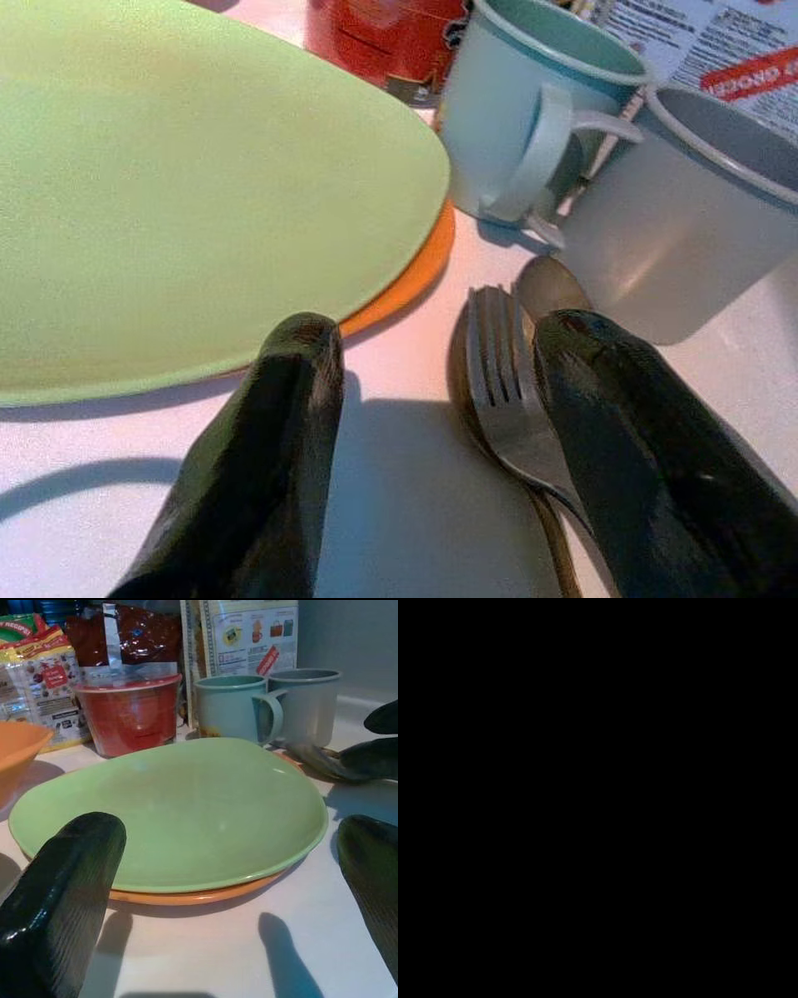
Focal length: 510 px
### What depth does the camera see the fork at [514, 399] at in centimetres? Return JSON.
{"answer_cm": 15.3}

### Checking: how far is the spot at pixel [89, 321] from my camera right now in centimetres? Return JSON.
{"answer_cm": 13.1}

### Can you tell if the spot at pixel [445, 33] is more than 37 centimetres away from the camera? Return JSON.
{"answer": false}

